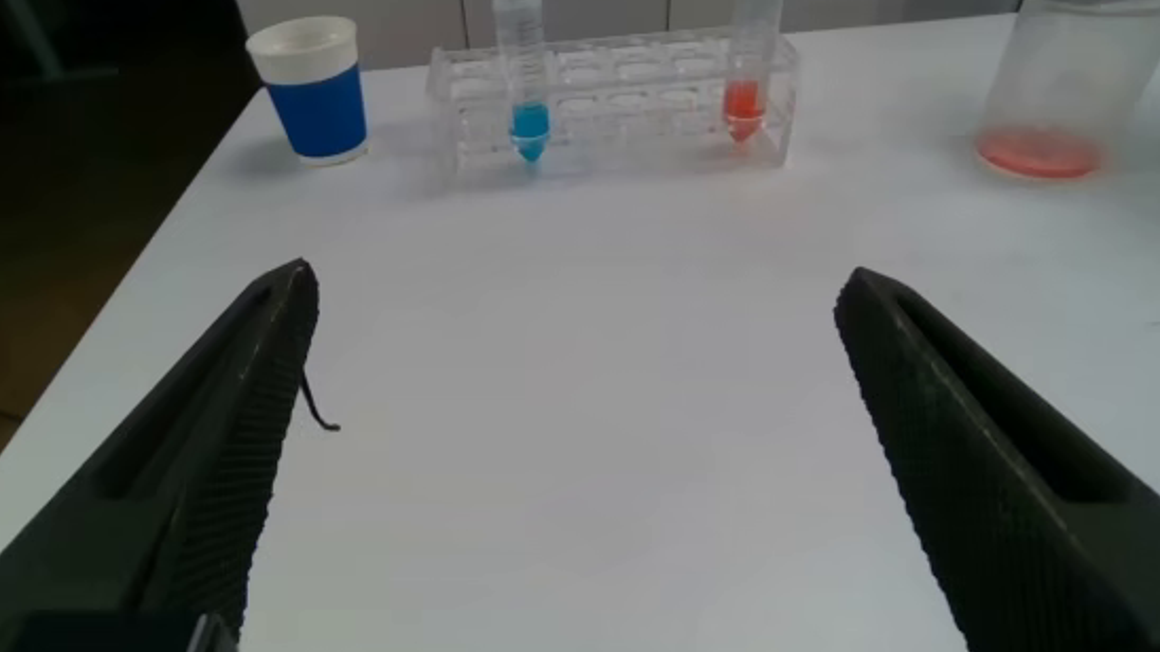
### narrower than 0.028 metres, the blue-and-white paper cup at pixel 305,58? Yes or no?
No

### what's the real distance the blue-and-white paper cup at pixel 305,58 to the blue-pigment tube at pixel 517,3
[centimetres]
15.0 centimetres

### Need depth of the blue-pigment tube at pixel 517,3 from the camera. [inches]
17.1 inches

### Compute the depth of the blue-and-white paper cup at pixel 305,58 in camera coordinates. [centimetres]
46.6 centimetres

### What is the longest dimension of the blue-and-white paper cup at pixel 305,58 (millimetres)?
105 millimetres

